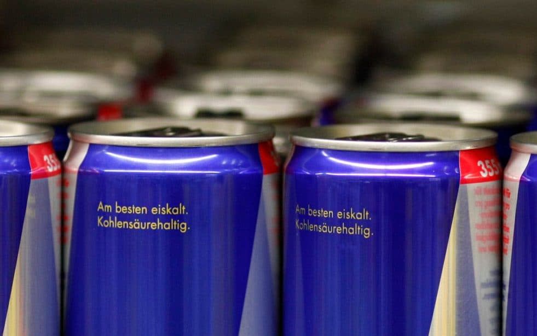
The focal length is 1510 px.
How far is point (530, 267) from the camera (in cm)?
35.6
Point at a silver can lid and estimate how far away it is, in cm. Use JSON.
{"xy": [394, 137], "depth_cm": 38.9}
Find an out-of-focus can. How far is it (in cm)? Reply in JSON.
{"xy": [439, 115], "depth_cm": 47.0}
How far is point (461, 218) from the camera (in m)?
0.358
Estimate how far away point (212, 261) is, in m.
0.364
